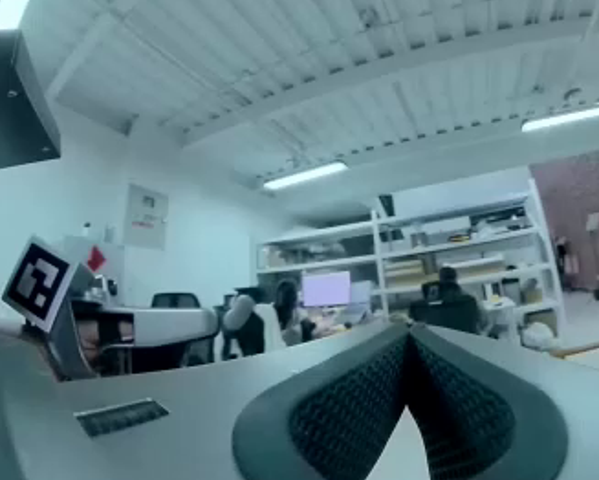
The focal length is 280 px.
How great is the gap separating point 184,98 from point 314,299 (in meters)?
3.32

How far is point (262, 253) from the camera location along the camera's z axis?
5647 mm

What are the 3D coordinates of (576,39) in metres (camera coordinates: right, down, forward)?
(2.743, -2.114, 1.423)

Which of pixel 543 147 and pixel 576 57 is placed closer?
pixel 576 57

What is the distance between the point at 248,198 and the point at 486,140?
4.63m

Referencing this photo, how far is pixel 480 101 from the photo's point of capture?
315.0 centimetres

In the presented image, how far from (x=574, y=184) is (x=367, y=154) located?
5251 mm

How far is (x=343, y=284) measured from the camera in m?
4.03

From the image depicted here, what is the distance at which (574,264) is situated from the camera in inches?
172.43

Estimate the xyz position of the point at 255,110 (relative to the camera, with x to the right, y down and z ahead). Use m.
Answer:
(-0.683, -1.738, 3.715)

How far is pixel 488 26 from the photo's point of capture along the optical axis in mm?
1890

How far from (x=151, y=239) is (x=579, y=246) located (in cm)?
834.9

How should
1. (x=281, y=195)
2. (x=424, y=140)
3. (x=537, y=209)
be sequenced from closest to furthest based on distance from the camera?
(x=537, y=209) → (x=424, y=140) → (x=281, y=195)

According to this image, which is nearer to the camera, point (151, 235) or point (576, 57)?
point (576, 57)

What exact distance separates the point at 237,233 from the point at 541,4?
554.5 centimetres

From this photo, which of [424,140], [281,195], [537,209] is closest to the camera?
[537,209]

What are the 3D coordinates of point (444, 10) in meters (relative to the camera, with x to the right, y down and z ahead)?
(1.238, -2.249, 1.857)

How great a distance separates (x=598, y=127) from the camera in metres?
2.84

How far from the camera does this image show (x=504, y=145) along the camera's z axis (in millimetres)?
3974

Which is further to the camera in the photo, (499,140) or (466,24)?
(499,140)

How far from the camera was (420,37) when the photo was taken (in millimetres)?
2262

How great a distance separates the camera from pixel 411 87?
3.09 metres

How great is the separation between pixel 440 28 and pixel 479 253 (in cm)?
318.6
